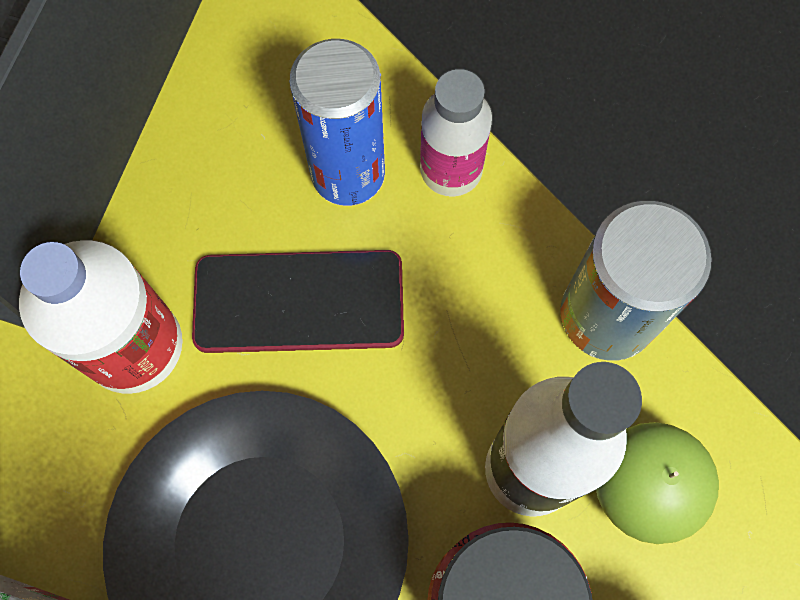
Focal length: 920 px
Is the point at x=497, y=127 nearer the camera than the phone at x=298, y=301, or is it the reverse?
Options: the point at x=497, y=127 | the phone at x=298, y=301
the phone at x=298, y=301
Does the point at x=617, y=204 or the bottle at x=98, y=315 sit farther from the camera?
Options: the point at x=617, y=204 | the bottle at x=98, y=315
the point at x=617, y=204
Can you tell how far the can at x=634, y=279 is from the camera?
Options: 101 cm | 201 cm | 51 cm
51 cm
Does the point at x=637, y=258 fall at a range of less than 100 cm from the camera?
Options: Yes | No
Yes
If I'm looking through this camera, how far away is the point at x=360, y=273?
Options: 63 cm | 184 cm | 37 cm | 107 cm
63 cm
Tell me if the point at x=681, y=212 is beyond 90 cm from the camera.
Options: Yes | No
No
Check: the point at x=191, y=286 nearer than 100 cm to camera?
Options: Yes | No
Yes
